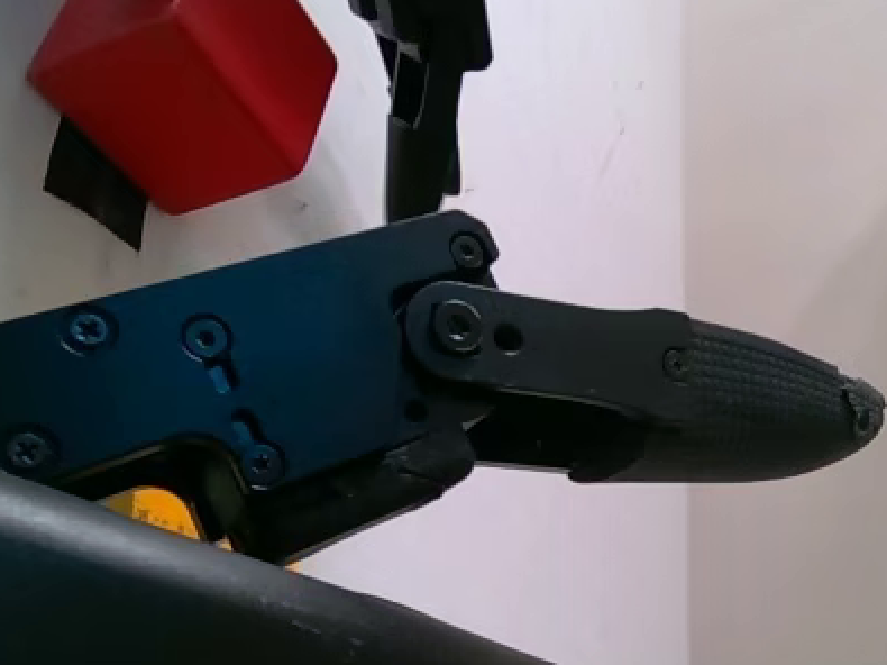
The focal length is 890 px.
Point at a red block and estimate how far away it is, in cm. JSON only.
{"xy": [183, 59], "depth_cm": 19.8}
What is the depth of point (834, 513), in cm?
74.3
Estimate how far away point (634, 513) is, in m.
0.619
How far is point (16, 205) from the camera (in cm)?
20.3
